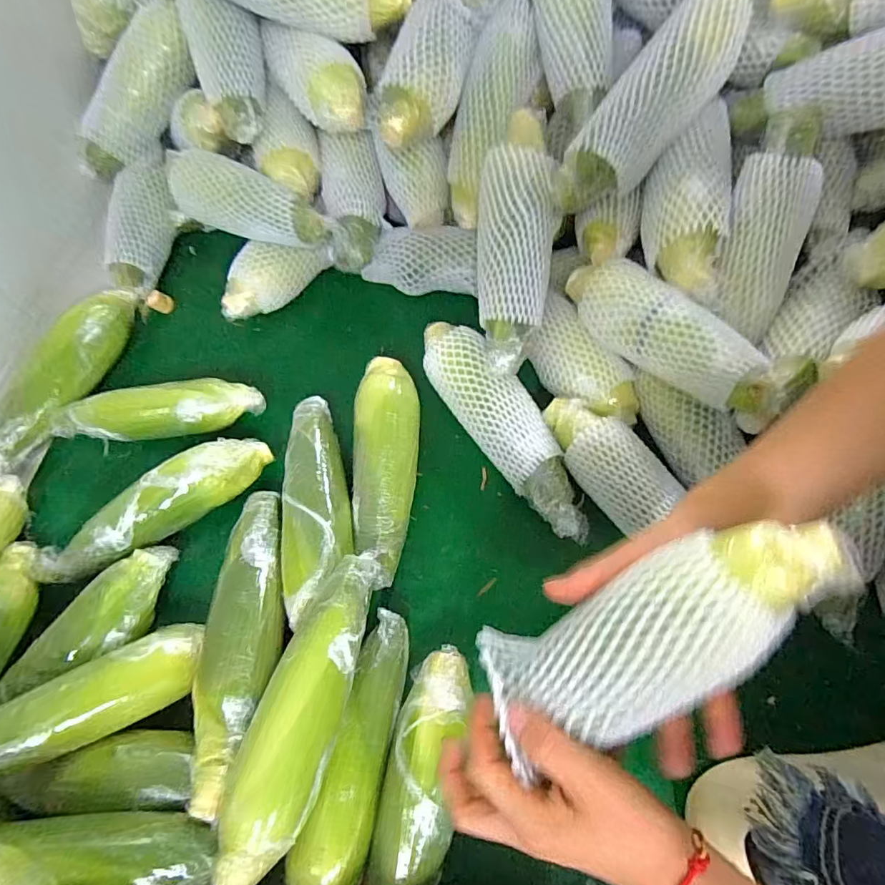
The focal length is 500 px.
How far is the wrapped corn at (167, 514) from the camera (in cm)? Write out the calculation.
Endpoints: (37, 581), (260, 442)
True size ≈ 25.4 cm
Apparent size = √((260 - 37)² + (581 - 442)²) = 263 px
Depth = focal length × true size / apparent size = 500 × 25.4 / 263 = 48.3 cm
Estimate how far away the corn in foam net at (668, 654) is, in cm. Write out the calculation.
Endpoints: (496, 714), (851, 548)
True size ≈ 20.8 cm
Apparent size = √((851 - 496)² + (714 - 548)²) = 392 px
Depth = focal length × true size / apparent size = 500 × 20.8 / 392 = 26.5 cm
